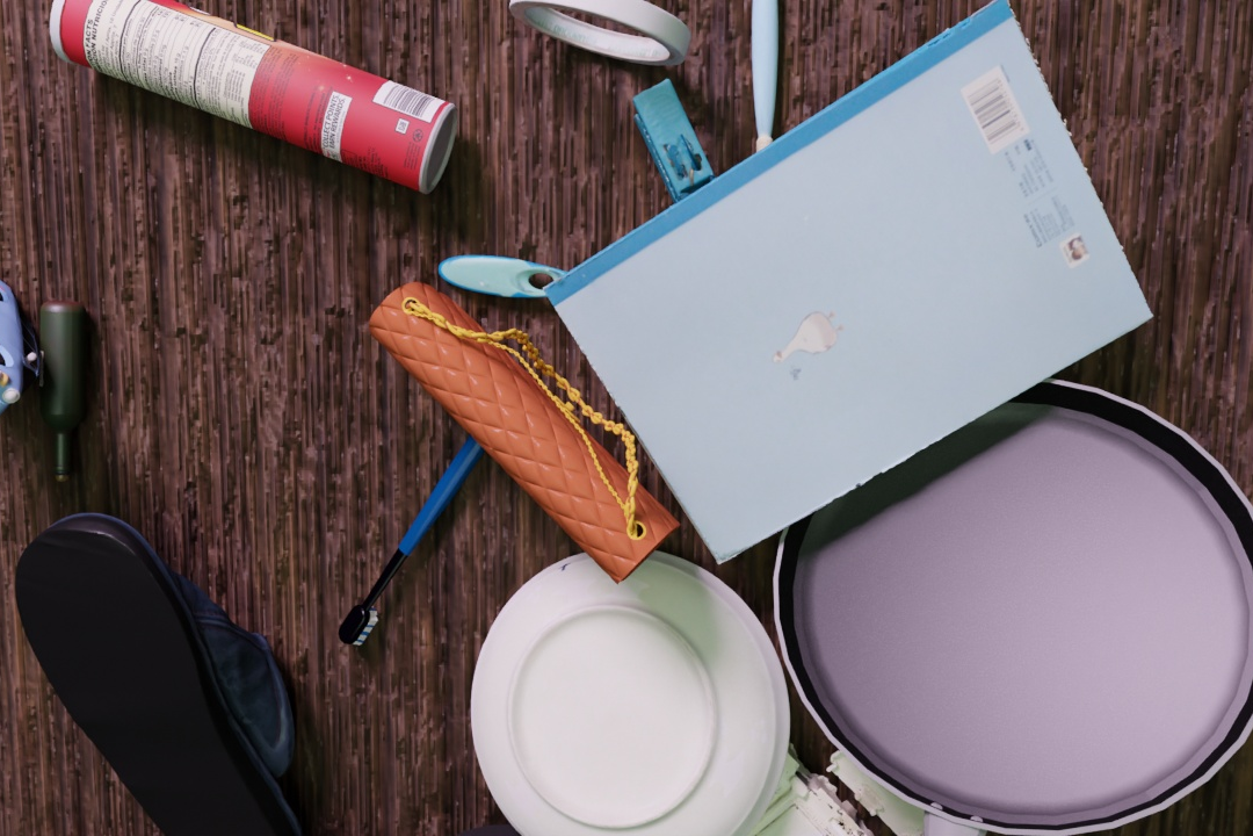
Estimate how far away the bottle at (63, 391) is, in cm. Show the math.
Edges: (63, 301), (63, 480)
Real size ≈ 10.5 cm
Apparent size = 480 - 301 = 179 px
Focal length ≈ 1060 px
Depth = focal length * real size / apparent size = 1060 * 10.5 / 179 = 62.2 cm
